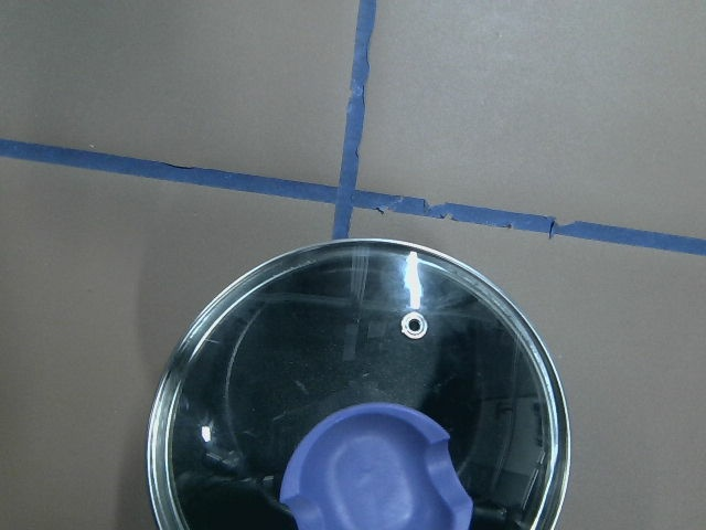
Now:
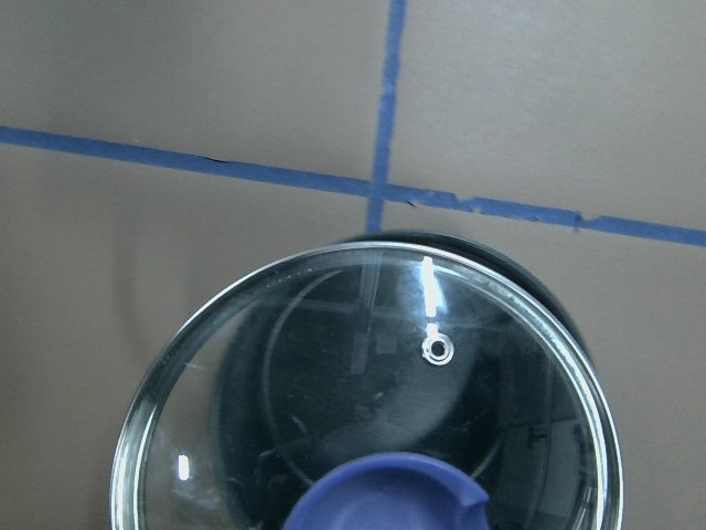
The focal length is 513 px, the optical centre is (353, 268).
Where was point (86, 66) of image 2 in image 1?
[41, 68]
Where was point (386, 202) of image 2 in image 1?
[354, 209]
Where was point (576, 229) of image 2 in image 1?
[550, 235]
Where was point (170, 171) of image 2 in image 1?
[129, 178]
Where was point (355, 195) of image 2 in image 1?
[322, 202]
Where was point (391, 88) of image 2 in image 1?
[360, 91]
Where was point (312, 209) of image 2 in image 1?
[278, 216]
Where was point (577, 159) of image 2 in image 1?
[552, 164]
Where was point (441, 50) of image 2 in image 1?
[412, 51]
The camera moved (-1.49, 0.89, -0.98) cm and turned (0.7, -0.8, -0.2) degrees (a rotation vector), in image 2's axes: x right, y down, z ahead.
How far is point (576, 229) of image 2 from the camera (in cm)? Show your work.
Match in image 1: (550, 235)
Lens distortion: small
Corrected for the turn = (550, 235) rotated by (-0.7, 0.8, 0.2) degrees = (558, 242)
Shift in x = 558 - 576 = -18 px
Pixels from centre = 558 - 353 = 205 px
Depth = (focal length · move right - pixels from centre · move ahead) / shift = (513 · (-1.49) - 205 · (-0.98)) / (-18) = (-764.37 - (-200.9)) / (-18) = -563.47 / (-18) = 31.3 cm
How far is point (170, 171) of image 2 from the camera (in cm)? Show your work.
Match in image 1: (129, 178)
Lens distortion: small
Corrected for the turn = (129, 178) rotated by (-0.7, 0.8, 0.2) degrees = (138, 184)
Shift in x = 138 - 170 = -32 px
Pixels from centre = 138 - 353 = -215 px
Depth = (focal length · move right - pixels from centre · move ahead) / shift = (513 · (-1.49) - (-215) · (-0.98)) / (-32) = (-764.37 - 210.7) / (-32) = -975.07 / (-32) = 30.5 cm
